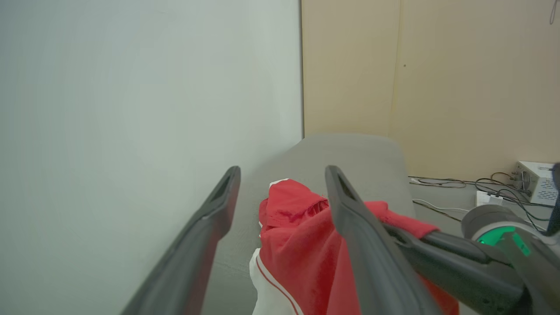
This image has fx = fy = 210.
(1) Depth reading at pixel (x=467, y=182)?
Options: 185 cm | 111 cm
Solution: 111 cm
